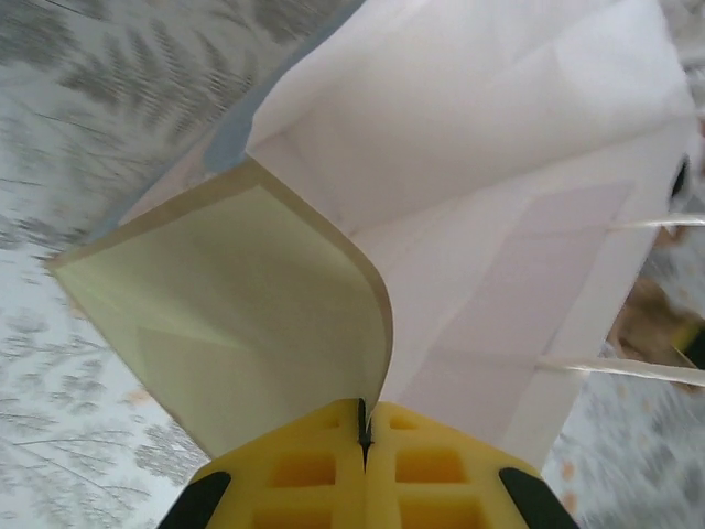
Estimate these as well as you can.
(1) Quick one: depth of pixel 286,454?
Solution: 2.8 inches
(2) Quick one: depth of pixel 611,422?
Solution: 21.4 inches
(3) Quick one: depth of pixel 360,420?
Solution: 3.2 inches
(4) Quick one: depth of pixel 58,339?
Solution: 11.6 inches
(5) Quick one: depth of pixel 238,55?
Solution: 14.2 inches
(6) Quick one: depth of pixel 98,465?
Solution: 11.8 inches
